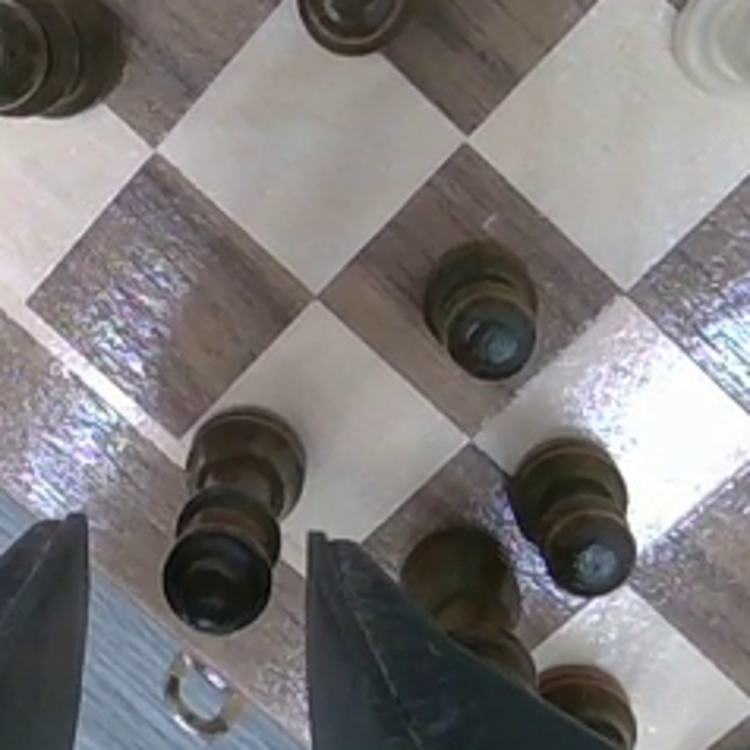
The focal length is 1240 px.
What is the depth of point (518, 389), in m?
0.17
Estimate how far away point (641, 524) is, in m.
0.18
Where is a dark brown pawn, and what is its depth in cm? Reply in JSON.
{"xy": [247, 461], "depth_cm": 16.9}
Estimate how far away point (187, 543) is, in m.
0.14
